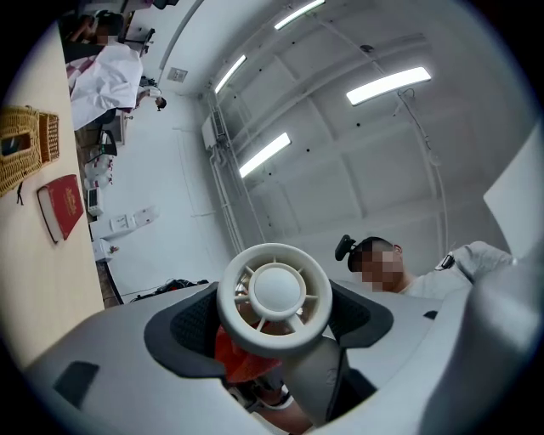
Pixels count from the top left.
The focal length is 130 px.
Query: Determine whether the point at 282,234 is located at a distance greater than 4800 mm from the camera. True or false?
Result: False
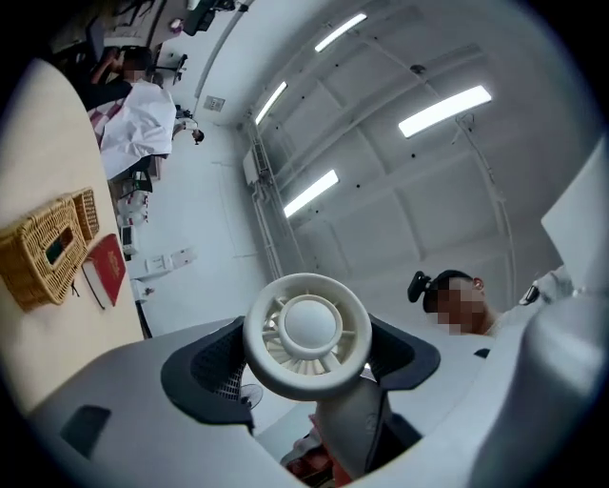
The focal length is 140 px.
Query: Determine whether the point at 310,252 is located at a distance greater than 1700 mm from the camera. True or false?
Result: True
